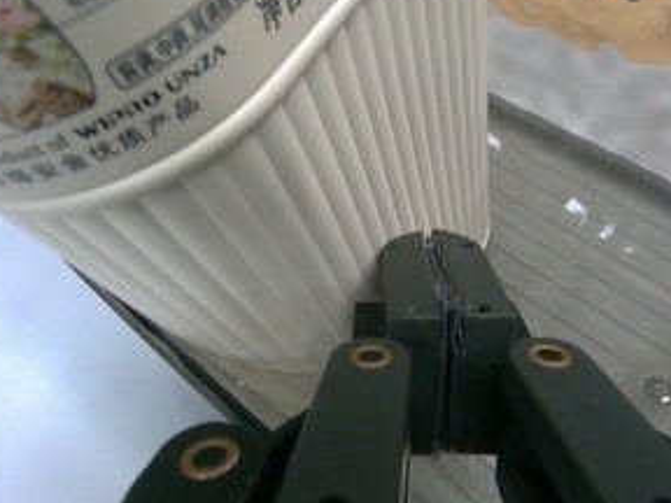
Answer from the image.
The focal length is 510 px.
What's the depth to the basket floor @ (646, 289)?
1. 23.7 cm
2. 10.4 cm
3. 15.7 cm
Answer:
3
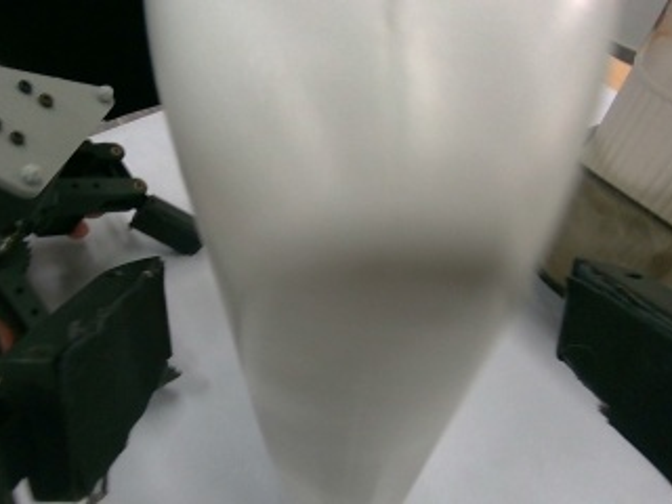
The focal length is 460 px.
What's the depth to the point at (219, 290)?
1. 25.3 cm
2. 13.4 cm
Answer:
1
